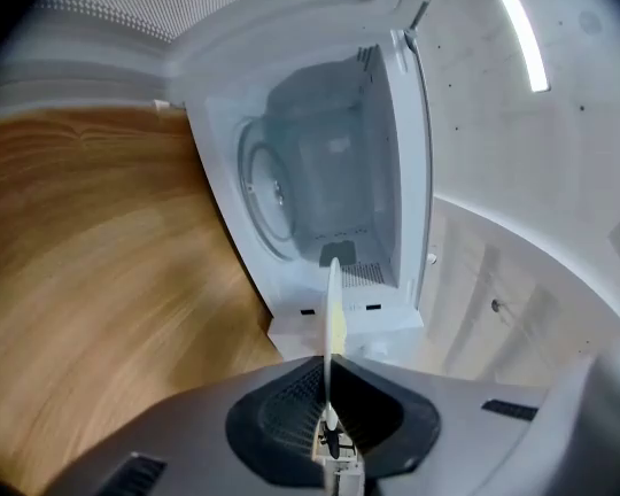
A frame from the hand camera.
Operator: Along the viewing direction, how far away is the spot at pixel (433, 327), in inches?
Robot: roughly 176.2 inches
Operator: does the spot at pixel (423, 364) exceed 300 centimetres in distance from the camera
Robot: yep
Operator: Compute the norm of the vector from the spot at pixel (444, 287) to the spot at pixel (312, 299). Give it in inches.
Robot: roughly 211.4 inches
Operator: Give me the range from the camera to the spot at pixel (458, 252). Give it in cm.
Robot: roughly 337.7 centimetres
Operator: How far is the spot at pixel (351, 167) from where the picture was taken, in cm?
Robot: roughly 38.0 centimetres
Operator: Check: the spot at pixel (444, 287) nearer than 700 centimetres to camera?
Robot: yep
